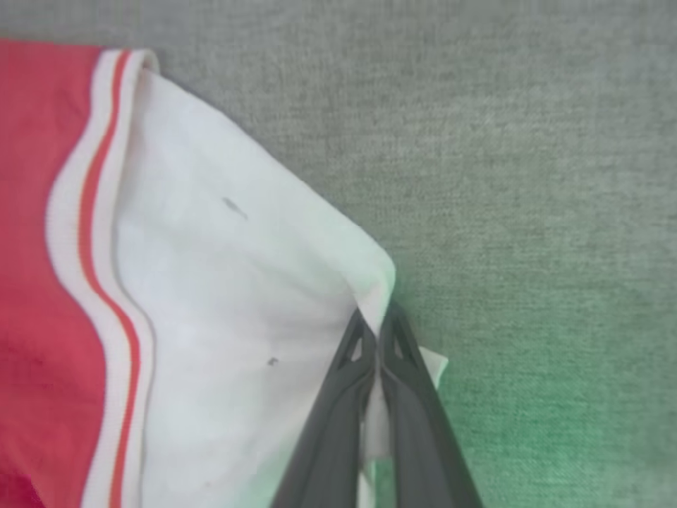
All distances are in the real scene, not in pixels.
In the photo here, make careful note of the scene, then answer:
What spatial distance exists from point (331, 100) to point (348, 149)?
14mm

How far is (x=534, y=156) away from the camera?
8.2 cm

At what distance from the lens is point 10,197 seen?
0.354 ft

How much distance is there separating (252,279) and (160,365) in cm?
3.9

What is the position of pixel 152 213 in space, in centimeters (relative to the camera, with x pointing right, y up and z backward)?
(-5.1, 1.1, -10.1)

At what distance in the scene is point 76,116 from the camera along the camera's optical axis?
10.1 centimetres

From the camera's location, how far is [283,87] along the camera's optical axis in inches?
3.83

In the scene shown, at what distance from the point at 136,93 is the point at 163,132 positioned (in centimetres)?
1.3

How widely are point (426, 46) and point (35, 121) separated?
0.111 meters

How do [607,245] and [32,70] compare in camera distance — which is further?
[32,70]

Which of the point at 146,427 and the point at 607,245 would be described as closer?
the point at 607,245

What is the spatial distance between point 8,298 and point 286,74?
0.352 ft

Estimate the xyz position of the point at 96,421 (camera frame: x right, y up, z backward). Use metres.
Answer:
(-0.072, -0.050, -0.108)

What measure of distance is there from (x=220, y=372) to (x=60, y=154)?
76 millimetres

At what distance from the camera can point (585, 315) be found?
0.082 metres

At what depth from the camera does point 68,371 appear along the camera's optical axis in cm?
11.0

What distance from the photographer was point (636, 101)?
7.6cm

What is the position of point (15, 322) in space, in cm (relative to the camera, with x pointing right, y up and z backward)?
(-9.8, -2.1, -11.1)

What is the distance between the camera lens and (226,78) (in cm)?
10.2

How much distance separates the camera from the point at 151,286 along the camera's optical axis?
0.339ft
